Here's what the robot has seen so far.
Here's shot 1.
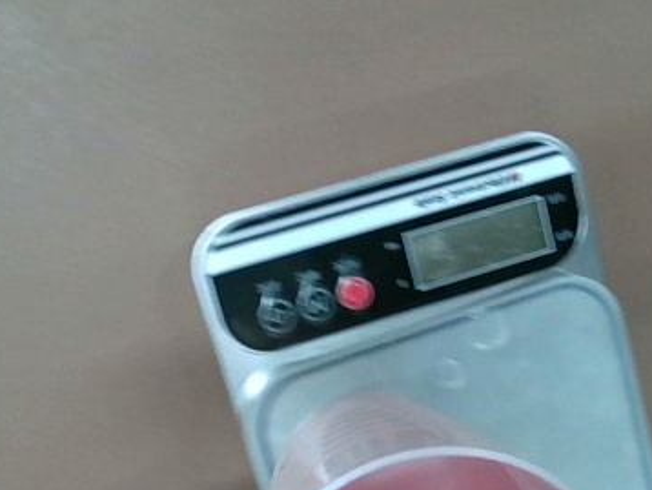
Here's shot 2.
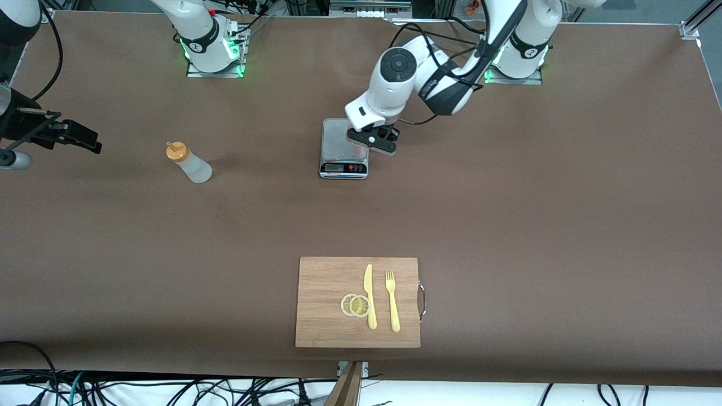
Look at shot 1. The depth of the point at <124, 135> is two hundred fifty-four millimetres.
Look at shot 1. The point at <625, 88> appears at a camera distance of two hundred eighty-seven millimetres.
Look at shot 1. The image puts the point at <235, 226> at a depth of two hundred forty millimetres.
